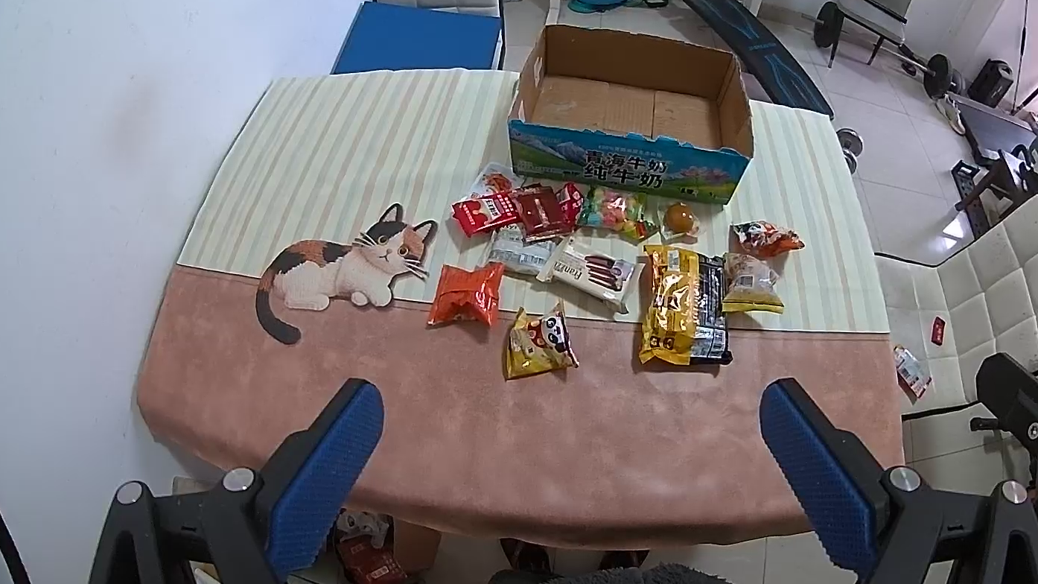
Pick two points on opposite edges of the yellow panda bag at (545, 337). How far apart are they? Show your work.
Physical size ≈ 7.9 cm
Endpoints: (504, 347), (568, 333)
Size in pixels = √((568 - 504)² + (347 - 333)²) = 66 px
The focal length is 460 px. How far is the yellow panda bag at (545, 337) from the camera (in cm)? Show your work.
Distance from the camera = focal length · physical size / size in pixels = 460 · 7.9 / 66 = 55.1 cm
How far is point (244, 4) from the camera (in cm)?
63.4
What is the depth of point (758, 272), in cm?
55.3
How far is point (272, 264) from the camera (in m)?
0.588
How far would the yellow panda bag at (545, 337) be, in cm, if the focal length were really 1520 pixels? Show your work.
Distance from the camera = focal length · physical size / size in pixels = 1520 · 7.9 / 66 = 181.9 cm
